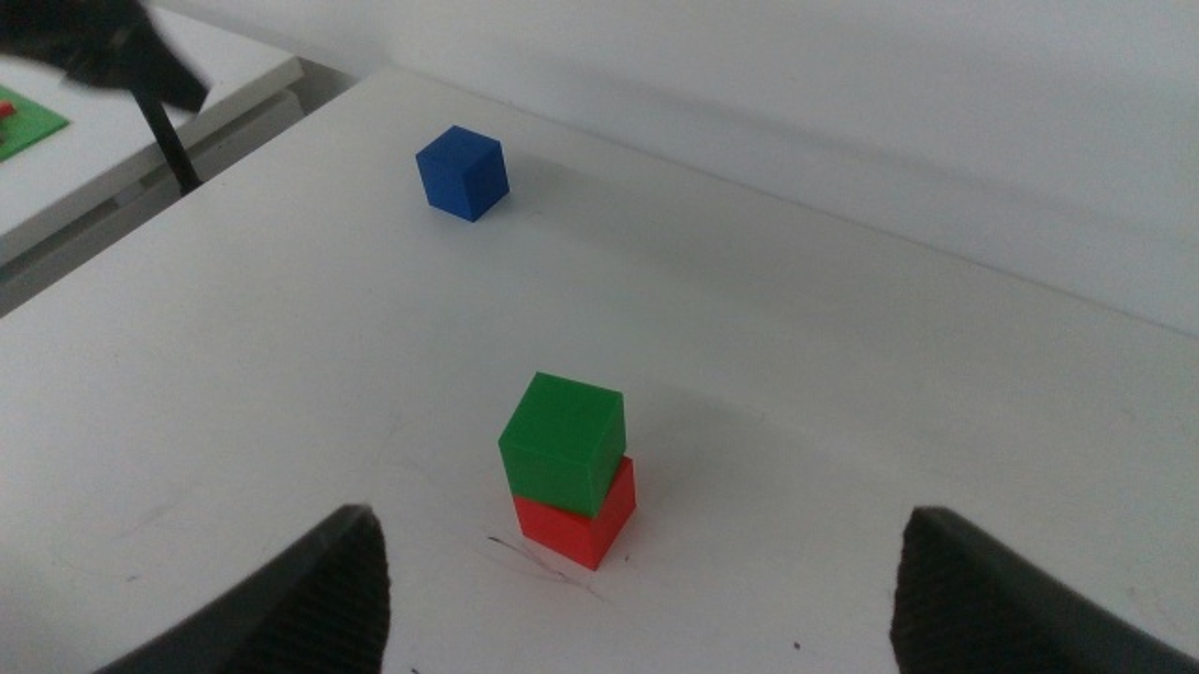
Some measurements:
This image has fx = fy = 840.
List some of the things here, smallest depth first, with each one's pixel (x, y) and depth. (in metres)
green cube: [562, 446]; 0.414 m
red cube: [581, 540]; 0.462 m
blue cube: [463, 171]; 0.675 m

